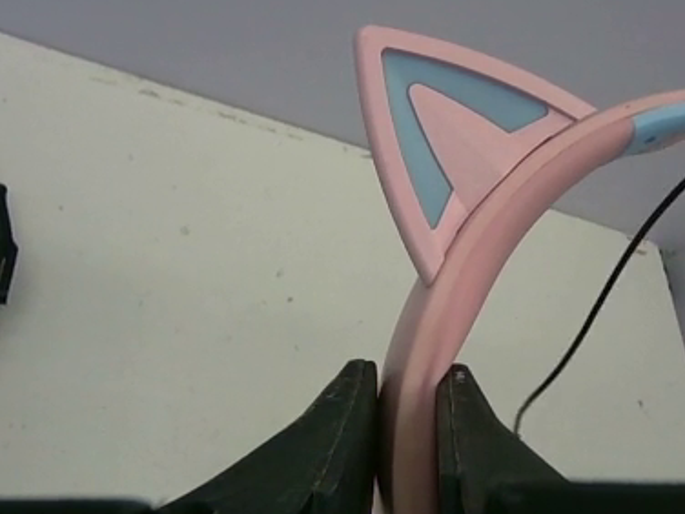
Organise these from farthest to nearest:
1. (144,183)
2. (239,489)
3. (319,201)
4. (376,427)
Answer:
(319,201) → (144,183) → (376,427) → (239,489)

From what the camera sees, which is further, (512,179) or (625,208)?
(625,208)

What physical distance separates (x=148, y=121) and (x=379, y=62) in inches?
22.82

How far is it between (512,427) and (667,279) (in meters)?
0.444

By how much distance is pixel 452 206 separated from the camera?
13.8 centimetres

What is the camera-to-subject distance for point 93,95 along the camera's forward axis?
67.6 centimetres

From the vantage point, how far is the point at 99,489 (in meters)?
0.504

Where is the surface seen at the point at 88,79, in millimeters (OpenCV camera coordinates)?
(-227, -159, 684)

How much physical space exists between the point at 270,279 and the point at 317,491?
0.576m

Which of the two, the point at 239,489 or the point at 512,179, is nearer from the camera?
the point at 239,489

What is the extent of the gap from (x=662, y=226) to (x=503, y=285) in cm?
29.8

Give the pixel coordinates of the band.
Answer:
(576, 154)

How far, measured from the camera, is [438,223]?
0.136 metres

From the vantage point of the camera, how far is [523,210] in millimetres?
138

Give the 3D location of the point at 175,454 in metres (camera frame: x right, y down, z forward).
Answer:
(-0.122, 0.147, 0.538)

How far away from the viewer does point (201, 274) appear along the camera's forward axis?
627 mm

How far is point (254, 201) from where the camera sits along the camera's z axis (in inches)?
27.19

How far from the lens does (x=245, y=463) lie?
0.309 feet
